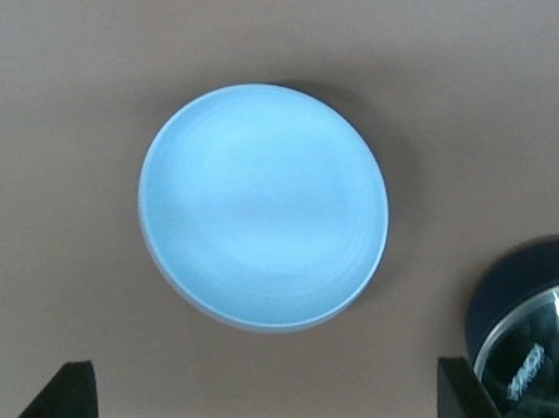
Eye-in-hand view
Measure the straight-line distance from pixel (407, 179) to pixel (259, 296). [cm]
~15.7 centimetres

Measure the straight-line distance from pixel (262, 156) to pixel (91, 91). [cm]
~15.5 centimetres

Measure the straight-line distance from pixel (117, 35) to pixel (73, 402). [cm]
~38.2 centimetres

Pixel (73, 402) or pixel (117, 35), farther from camera?
That would be pixel (117, 35).

what depth is pixel (407, 179) at
[cm]
45.2 centimetres from the camera.

Quick sanity check: pixel (287, 158) more than 20 centimetres out from the camera? True or false?
True

